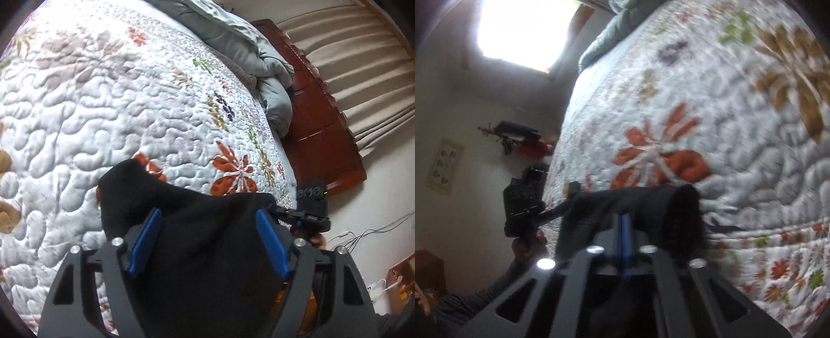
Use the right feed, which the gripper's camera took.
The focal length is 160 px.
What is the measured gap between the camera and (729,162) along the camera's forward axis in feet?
0.355

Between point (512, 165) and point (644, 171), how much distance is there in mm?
2687

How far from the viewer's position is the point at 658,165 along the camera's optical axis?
17.9 centimetres

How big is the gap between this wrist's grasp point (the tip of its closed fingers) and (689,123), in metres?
0.118

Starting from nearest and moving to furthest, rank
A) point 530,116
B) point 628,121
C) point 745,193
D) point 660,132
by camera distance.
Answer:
point 745,193 < point 660,132 < point 628,121 < point 530,116

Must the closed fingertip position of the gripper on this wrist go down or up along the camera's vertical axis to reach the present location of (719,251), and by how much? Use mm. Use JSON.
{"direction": "down", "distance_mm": 26}

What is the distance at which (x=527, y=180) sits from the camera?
6.583 feet

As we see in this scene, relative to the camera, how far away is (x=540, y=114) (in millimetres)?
2567

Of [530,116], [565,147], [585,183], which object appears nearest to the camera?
[585,183]

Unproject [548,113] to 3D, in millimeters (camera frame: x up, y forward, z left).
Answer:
(1178, 2578, 1377)

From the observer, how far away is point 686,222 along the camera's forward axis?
12.2 centimetres

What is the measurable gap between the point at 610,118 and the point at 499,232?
2571 mm

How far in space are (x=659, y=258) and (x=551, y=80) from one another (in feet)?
8.819

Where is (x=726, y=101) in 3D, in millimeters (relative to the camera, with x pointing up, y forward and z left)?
(69, 111, -96)

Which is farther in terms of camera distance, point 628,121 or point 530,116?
point 530,116

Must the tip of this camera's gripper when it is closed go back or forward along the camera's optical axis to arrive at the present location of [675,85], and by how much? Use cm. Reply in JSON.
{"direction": "forward", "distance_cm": 4.3}

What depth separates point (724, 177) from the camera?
11.2cm

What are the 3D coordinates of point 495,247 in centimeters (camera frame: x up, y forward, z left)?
(-109.1, 166.3, 195.3)

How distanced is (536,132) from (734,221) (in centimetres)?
250.5

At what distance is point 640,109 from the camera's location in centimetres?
22.4

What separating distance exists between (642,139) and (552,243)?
18.18 inches

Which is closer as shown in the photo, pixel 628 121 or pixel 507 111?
pixel 628 121

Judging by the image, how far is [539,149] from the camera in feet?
7.523

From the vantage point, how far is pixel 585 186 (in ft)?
1.003

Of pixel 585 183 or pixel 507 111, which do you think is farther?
pixel 507 111

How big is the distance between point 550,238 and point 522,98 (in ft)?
8.987

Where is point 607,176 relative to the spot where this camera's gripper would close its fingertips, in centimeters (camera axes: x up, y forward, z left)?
(3.7, 12.2, 2.4)
